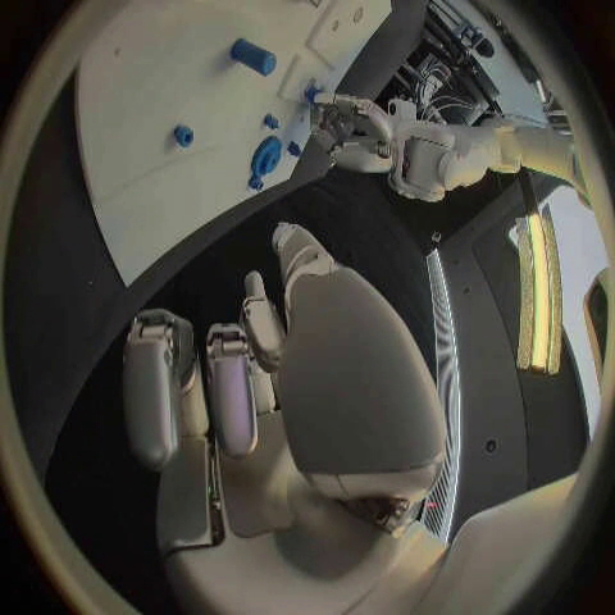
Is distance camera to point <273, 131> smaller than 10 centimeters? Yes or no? No
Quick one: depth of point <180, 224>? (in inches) The camera is 7.0 inches from point <180, 224>.
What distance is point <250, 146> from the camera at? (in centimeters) Point <250, 146> sits about 19.5 centimeters away.
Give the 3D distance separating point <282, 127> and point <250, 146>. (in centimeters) 6.8 centimeters or so.
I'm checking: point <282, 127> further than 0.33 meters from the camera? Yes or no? No
